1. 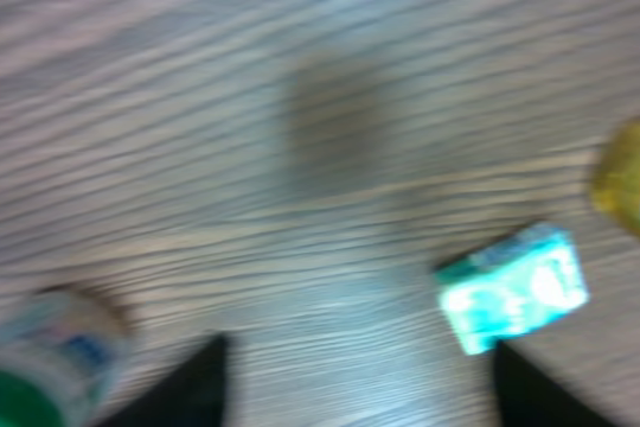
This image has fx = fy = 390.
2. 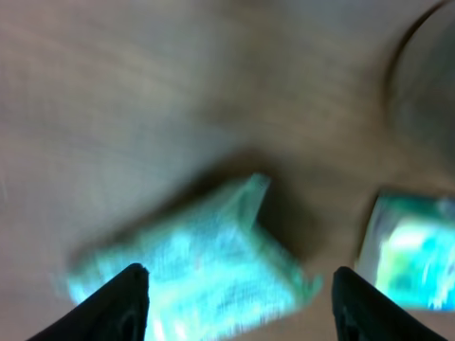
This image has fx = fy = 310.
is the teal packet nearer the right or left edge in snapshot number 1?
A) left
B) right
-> B
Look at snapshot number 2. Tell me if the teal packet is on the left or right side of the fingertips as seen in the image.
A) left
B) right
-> B
